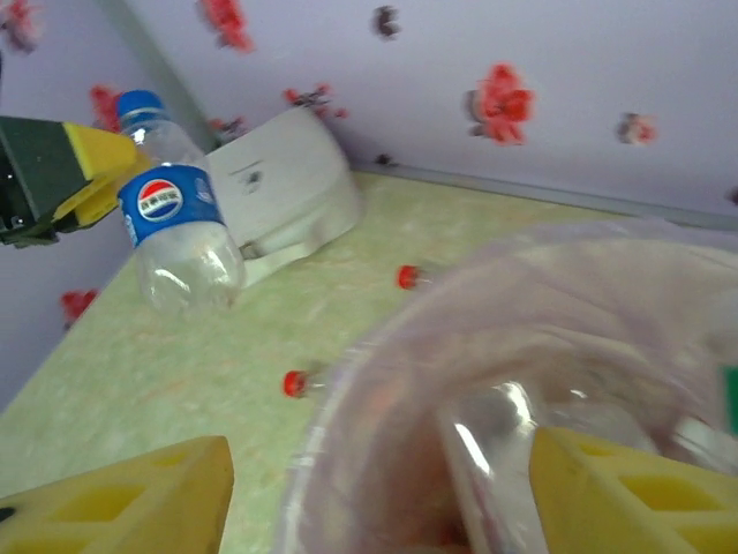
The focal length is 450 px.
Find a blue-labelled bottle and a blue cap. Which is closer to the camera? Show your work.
Blue-labelled bottle: at (188, 256), depth ~ 26.7 cm
Blue cap: at (132, 103), depth ~ 29.8 cm
Comparison: 26.7 < 29.8
Closer to the camera: blue-labelled bottle
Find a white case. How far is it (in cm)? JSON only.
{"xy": [285, 189], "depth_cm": 62.0}
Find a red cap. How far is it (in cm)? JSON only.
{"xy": [408, 274], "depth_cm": 56.0}
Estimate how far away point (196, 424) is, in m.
0.56
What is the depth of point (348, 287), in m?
0.61
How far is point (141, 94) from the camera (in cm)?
30.4
